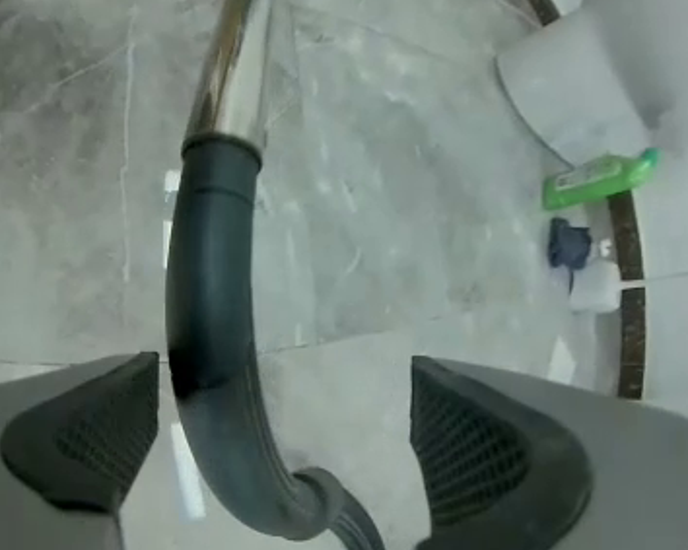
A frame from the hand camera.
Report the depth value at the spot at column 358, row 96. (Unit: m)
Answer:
approx. 0.318 metres
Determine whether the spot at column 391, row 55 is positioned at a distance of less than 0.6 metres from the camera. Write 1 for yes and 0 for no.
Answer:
1
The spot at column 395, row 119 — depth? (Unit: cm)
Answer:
approx. 34.7 centimetres
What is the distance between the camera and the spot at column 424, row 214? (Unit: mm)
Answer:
approx. 361 millimetres
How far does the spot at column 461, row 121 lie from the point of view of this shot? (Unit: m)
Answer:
approx. 0.425 metres
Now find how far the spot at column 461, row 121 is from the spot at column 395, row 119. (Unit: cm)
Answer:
approx. 15.1 centimetres
